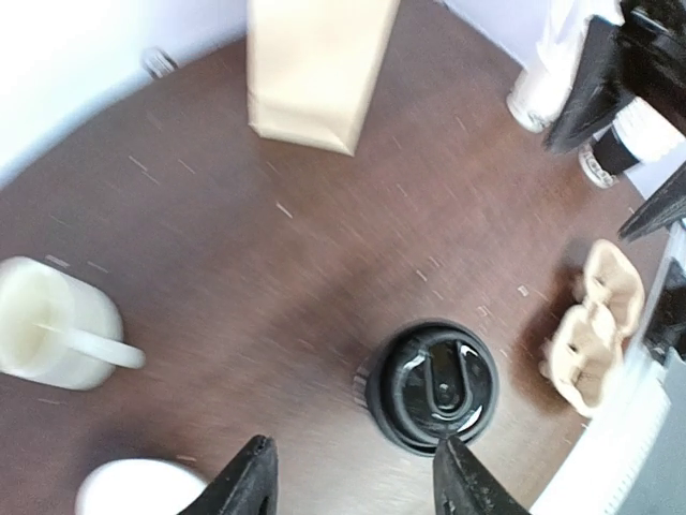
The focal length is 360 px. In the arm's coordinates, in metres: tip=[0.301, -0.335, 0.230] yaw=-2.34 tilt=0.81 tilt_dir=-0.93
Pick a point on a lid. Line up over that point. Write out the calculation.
Lid: pixel (432, 383)
Going straight down, the gripper lands at: (312, 419)
Error right in the image ≈ 0.063 m
Error up in the image ≈ 0.026 m
Image right, in the arm's axes = (cos(yaw), sin(yaw)) = (cos(-2.34), sin(-2.34)) = (-0.696, -0.718)
Image up, in the arm's axes = (-sin(yaw), cos(yaw)) = (0.718, -0.696)
Move = error right × image right + error up × image up = 0.063 × (-0.696, -0.718) + 0.026 × (0.718, -0.696) = (-0.025, -0.063) m
Target = tip + move = (0.301, -0.335) + (-0.025, -0.063) = (0.276, -0.398) m
Length of the move = √((-0.025)² + (-0.063)²) = 0.068 m
Lined up to begin with (within 0.02 m)? 0.068 ≥ 0.02, so no
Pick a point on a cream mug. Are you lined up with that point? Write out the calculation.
Cream mug: pixel (60, 326)
Going straight down, the gripper lands at: (312, 419)
Error right in the image ≈ -0.193 m
Error up in the image ≈ 0.046 m
Image right, in the arm's axes = (cos(yaw), sin(yaw)) = (cos(-2.34), sin(-2.34)) = (-0.696, -0.718)
Image up, in the arm's axes = (-sin(yaw), cos(yaw)) = (0.718, -0.696)
Move = error right × image right + error up × image up = -0.193 × (-0.696, -0.718) + 0.046 × (0.718, -0.696) = (0.167, 0.107) m
Target = tip + move = (0.301, -0.335) + (0.167, 0.107) = (0.468, -0.228) m
Length of the move = √(0.167² + 0.107²) = 0.198 m
Lined up (within 0.02 m)? 0.198 ≥ 0.02, so no
